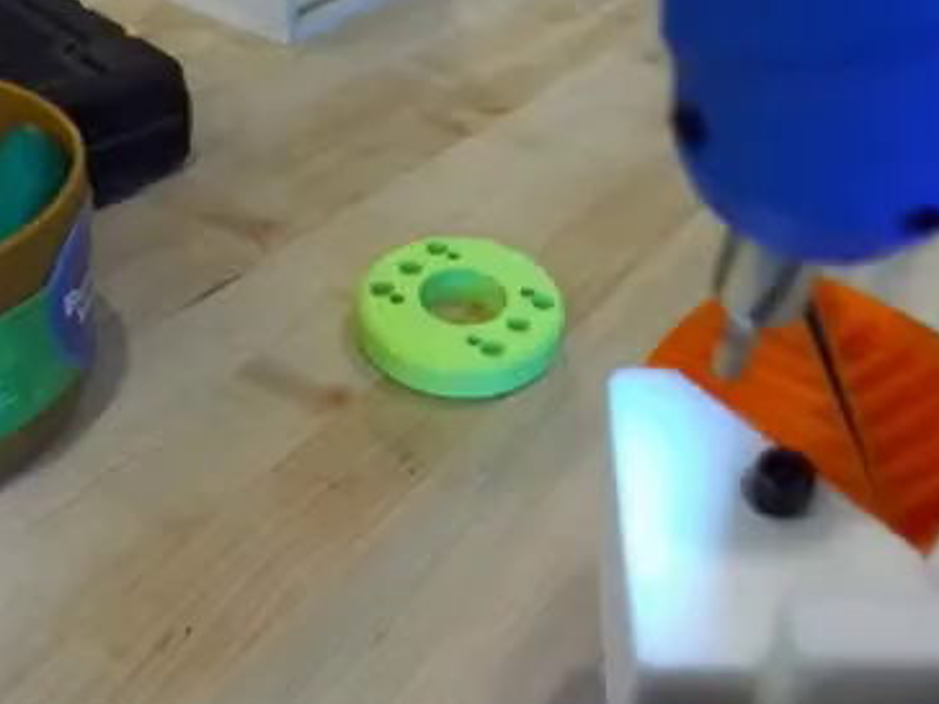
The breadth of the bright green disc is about 8.7 cm.
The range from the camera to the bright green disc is 42.1 cm.
